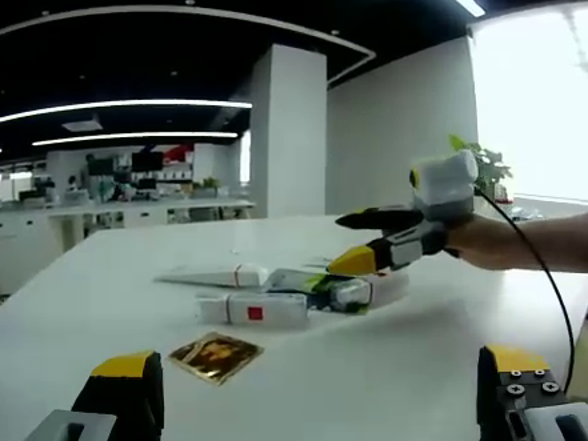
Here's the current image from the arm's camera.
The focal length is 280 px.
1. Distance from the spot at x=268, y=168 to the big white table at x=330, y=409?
approx 2.84 metres
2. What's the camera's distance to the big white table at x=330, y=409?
0.16 metres or so.
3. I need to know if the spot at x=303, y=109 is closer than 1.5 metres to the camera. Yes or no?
No
